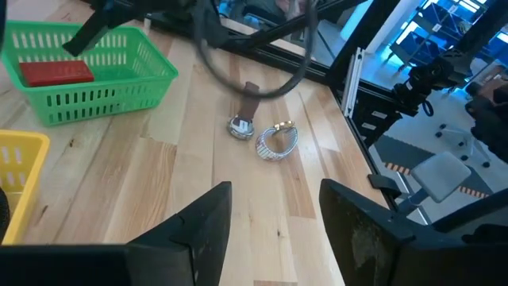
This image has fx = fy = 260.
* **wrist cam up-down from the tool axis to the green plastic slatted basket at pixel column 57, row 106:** 0.3 inches up
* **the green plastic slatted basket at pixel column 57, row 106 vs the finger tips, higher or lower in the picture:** higher
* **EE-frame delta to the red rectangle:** 9.5 inches left, 1.3 inches up and 7.5 inches forward
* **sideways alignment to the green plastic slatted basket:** 7.8 inches left
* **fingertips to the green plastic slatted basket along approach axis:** 5.6 inches
